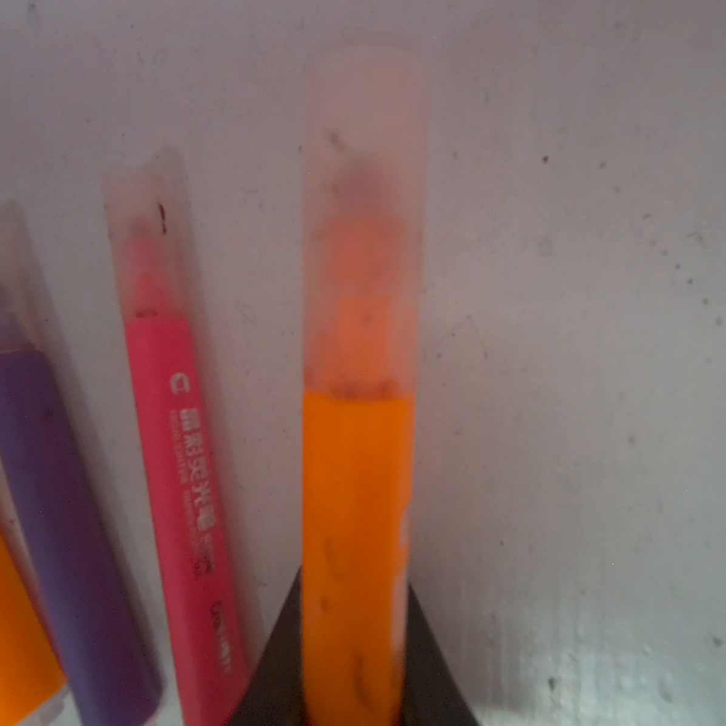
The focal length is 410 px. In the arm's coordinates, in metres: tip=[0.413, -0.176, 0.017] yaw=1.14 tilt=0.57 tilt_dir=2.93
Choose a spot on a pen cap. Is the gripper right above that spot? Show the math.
Pen cap: at (144, 238)
Where the gripper would land: (348, 583)
Error right in the picture ~ -0.049 m
Error up in the picture ~ 0.079 m
Picture right, in the arm's axes = (cos(yaw), sin(yaw)) = (cos(1.14), sin(1.14)) = (0.418, 0.909)
Picture up, in the arm's axes = (-sin(yaw), cos(yaw)) = (-0.909, 0.418)
Move = error right * picture right + error up * picture up = -0.049 * (0.418, 0.909) + 0.079 * (-0.909, 0.418) = (-0.092, -0.012) m
Target = tip + move = (0.413, -0.176) + (-0.092, -0.012) = (0.321, -0.188) m
Distance to move = sqrt((-0.092)**2 + (-0.012)**2) = 0.093 m
Lined up (within 0.02 m)? 0.093 >= 0.02, so no
